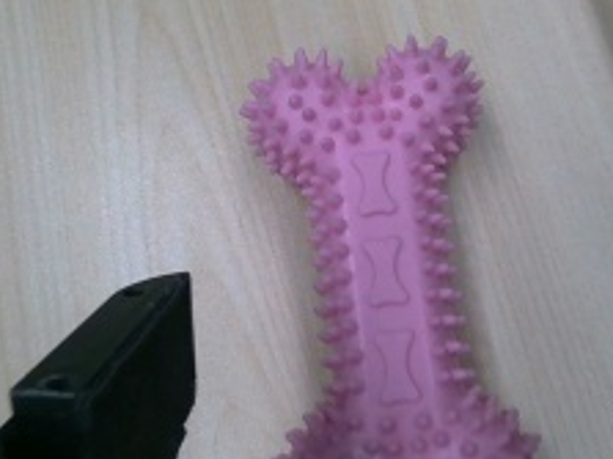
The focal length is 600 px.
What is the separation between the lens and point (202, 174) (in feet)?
0.564

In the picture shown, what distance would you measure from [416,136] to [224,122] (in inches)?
2.40

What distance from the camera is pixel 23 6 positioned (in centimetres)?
19.4

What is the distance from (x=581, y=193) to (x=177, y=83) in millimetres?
119

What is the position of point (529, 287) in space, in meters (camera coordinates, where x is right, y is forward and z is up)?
(0.058, 0.152, -0.015)

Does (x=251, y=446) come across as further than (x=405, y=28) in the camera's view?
No

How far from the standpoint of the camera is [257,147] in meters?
0.157

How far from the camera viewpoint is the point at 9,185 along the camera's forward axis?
0.585 ft

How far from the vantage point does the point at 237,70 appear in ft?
0.589

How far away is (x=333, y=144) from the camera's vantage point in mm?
141

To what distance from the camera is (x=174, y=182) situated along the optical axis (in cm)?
17.2

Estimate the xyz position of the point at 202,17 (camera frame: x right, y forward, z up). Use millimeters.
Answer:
(-31, 185, 63)

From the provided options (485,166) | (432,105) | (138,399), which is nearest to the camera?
(138,399)

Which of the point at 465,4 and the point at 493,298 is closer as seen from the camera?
the point at 493,298

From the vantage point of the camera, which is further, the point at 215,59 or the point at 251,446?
the point at 215,59

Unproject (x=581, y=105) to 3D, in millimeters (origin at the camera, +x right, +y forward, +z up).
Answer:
(77, 164, 35)

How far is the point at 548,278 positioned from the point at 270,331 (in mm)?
74

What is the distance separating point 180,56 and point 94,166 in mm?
41

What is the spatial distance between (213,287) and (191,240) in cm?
1.5

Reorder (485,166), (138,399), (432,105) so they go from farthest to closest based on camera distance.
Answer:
(485,166) → (432,105) → (138,399)

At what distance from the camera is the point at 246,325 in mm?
159

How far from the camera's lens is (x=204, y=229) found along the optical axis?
0.549 ft
